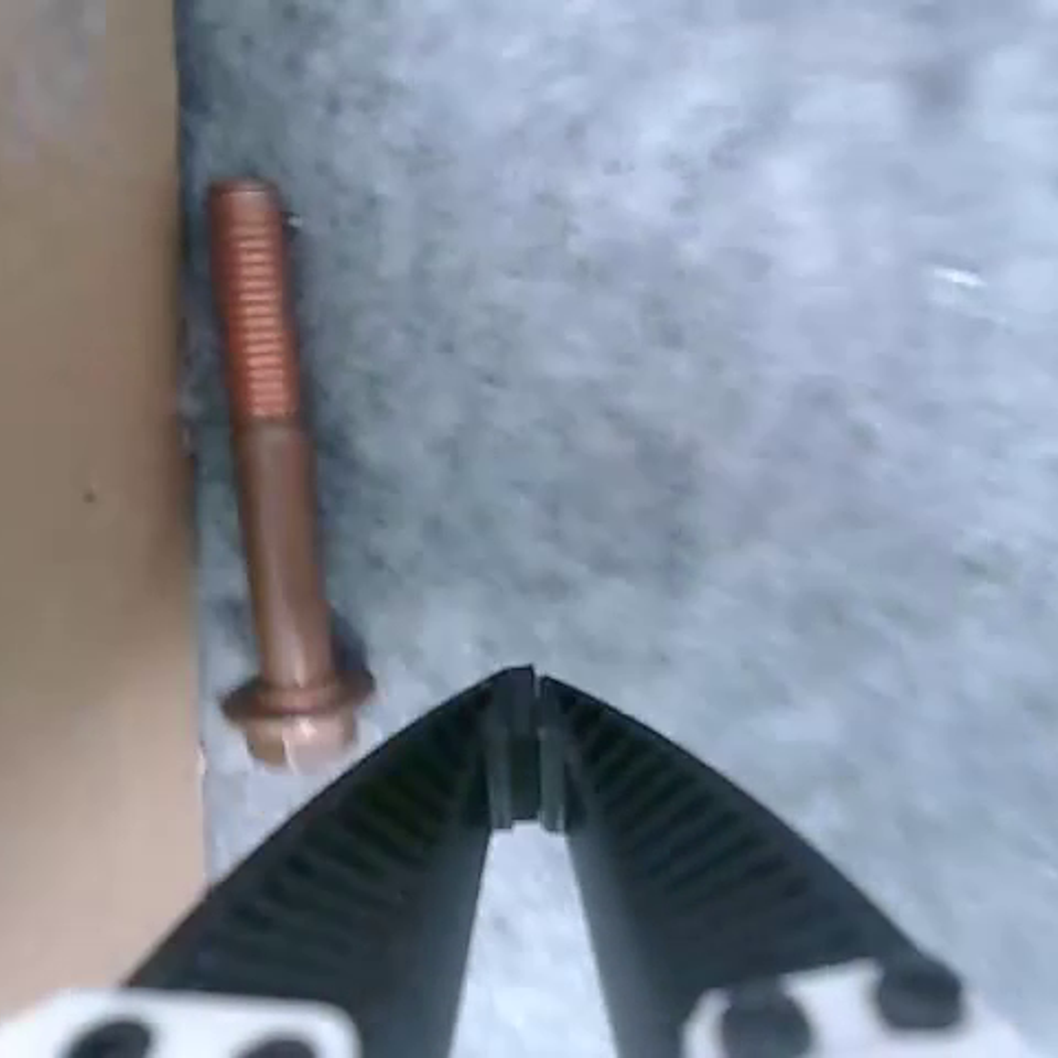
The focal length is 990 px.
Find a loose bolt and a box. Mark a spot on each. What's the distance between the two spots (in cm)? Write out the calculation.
Loose bolt: pixel (270, 474), depth ≈ 12.8 cm
Box: pixel (29, 549), depth ≈ 10.3 cm
Offset across the image ≈ 1.9 cm
Depth offset = 12.8 - 10.3 = 2.5 cm
Straight-line distance = √(offset across the image² + depth offset²) = √(1.9² + 2.5²) = 3.1 cm
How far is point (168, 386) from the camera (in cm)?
12.5
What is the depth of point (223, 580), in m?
0.145
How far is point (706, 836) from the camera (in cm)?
9.9
